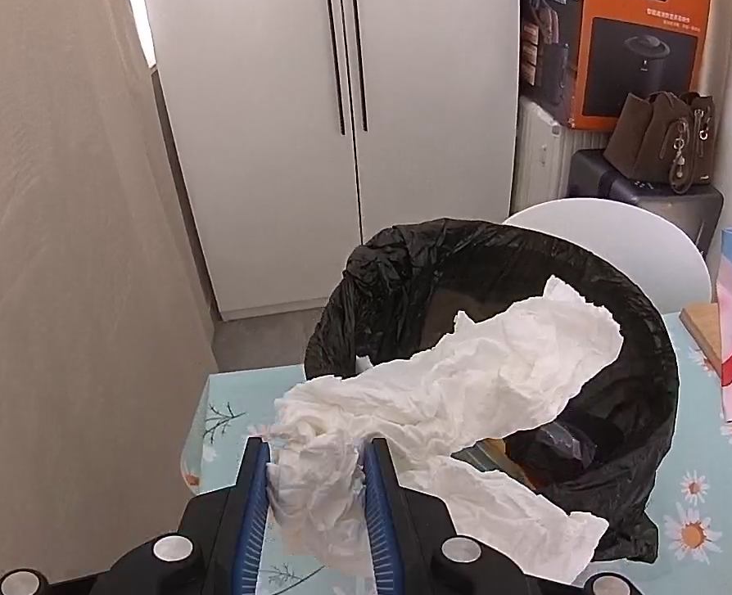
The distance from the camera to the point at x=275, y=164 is 54.7 inches.
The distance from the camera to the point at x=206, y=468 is 17.3 inches.
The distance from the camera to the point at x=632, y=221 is 25.8 inches.
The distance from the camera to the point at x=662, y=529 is 14.3 inches.
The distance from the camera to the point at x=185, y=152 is 51.8 inches.
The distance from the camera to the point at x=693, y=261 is 25.0 inches.
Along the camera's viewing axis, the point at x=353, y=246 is 63.3 inches out.
